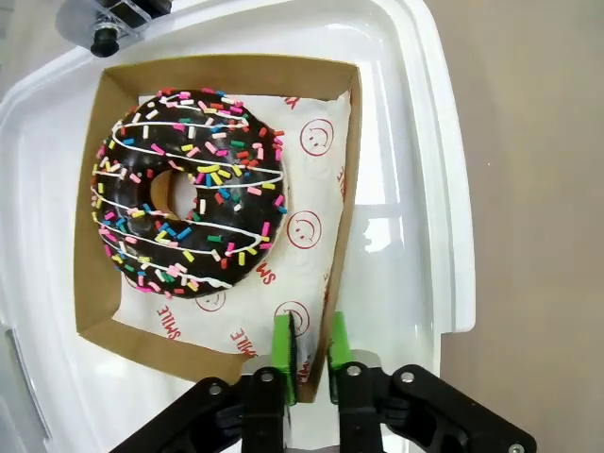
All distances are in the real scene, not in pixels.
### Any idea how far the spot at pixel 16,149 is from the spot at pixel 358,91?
24.7 centimeters

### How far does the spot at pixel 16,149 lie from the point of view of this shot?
18.9 centimeters

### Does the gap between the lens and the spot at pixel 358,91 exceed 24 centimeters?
no

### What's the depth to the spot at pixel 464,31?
14.7 centimeters

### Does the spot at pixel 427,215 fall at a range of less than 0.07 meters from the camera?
no

